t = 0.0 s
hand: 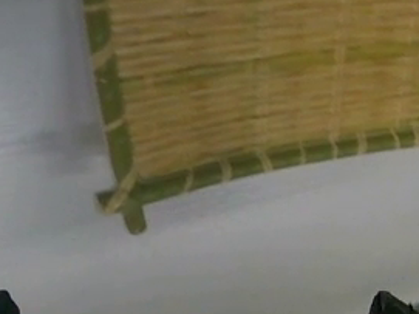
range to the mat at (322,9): 0.240 m
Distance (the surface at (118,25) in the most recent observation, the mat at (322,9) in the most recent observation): 0.081 m
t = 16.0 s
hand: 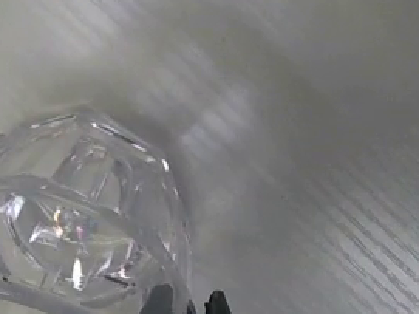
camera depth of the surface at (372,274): 0.170 m
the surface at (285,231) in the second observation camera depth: 0.170 m
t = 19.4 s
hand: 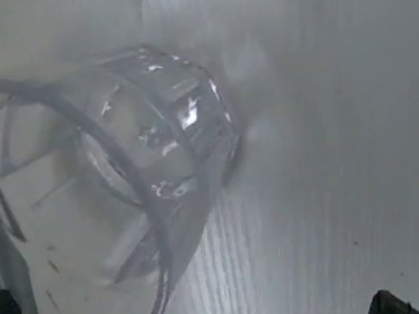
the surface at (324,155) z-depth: 0.212 m
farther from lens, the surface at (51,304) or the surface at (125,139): The surface at (51,304)
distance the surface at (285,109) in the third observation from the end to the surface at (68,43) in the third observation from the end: 0.089 m
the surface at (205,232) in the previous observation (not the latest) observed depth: 0.178 m
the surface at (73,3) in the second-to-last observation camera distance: 0.156 m
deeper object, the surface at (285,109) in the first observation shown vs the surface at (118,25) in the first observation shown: The surface at (285,109) in the first observation shown
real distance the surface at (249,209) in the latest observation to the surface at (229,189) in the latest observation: 0.011 m
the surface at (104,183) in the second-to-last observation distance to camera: 0.175 m
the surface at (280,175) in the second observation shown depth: 0.163 m
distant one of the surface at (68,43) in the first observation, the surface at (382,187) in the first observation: The surface at (382,187) in the first observation
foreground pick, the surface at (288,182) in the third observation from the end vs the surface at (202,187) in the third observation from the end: The surface at (202,187) in the third observation from the end
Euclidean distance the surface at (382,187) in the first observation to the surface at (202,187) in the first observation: 0.109 m
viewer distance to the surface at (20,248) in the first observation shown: 0.235 m
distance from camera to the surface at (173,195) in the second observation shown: 0.173 m
